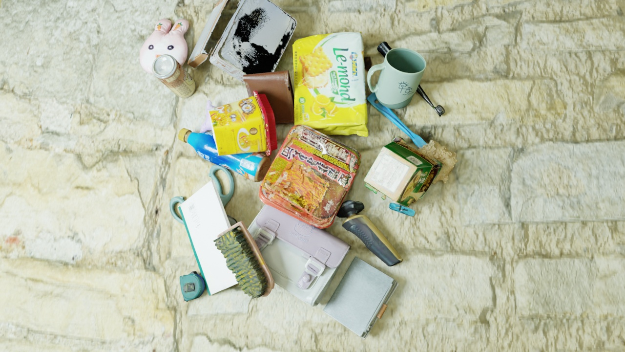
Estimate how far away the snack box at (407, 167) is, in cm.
88.1
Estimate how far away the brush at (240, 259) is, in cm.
84.1
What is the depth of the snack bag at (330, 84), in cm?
98.8
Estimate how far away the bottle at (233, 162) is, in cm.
99.7
